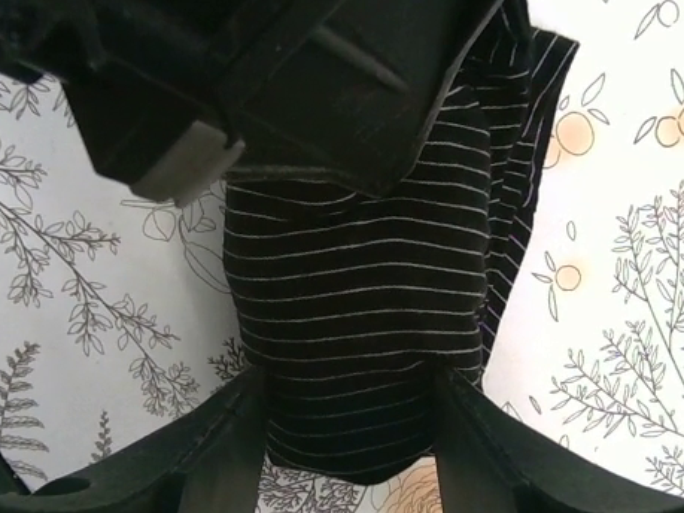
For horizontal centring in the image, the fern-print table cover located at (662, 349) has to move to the left.
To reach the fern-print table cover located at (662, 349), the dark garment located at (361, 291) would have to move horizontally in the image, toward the right.
